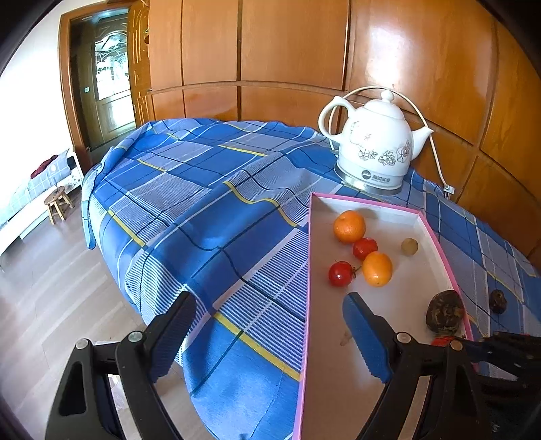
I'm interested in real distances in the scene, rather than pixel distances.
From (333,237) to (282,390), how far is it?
0.621 feet

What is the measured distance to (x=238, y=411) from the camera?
13.1cm

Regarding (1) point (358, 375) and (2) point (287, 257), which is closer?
(1) point (358, 375)

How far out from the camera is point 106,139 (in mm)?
2629

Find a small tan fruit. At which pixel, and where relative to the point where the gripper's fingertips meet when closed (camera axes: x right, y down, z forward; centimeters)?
(409, 246), offset (18.7, -2.2, 10.0)

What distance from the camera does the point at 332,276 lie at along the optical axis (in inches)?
7.87

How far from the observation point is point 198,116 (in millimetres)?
813

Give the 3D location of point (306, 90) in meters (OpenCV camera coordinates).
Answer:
(0.112, -0.432, 0.498)

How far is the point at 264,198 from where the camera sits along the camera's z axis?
0.30m

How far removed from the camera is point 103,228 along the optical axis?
29.0 centimetres

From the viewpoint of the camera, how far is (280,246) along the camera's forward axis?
25.4 centimetres

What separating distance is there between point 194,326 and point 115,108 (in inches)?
171.33

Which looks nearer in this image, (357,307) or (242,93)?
(357,307)

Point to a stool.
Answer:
(57, 202)

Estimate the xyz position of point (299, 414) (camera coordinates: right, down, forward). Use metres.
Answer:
(0.021, 0.118, 0.099)

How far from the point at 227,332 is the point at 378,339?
14.0cm

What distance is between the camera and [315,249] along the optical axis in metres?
0.24

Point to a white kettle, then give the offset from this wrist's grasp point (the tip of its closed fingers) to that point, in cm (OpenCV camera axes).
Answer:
[375,145], offset (18.5, -19.1, 16.9)

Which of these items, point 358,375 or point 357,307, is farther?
point 358,375

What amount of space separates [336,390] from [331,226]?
0.20 metres
